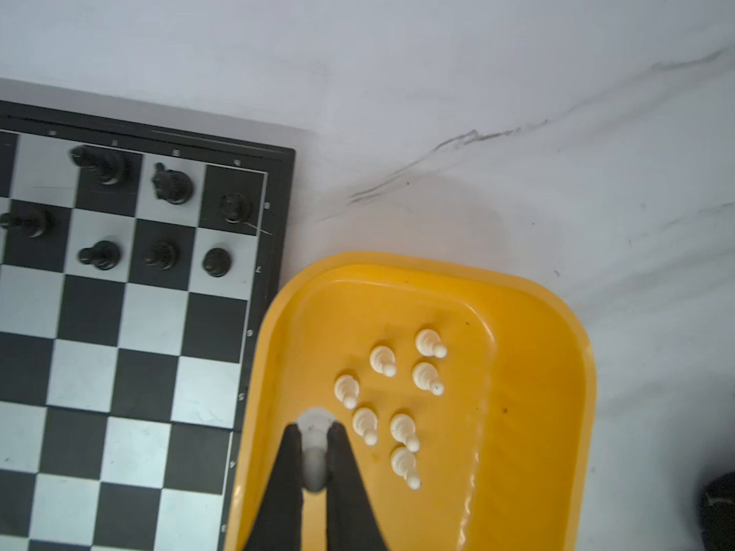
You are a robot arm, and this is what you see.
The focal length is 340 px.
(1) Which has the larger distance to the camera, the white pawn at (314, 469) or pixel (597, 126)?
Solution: pixel (597, 126)
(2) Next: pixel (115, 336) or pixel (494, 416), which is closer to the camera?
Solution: pixel (115, 336)
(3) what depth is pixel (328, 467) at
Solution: around 8.6 cm
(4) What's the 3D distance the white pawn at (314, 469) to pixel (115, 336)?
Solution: around 15.8 cm
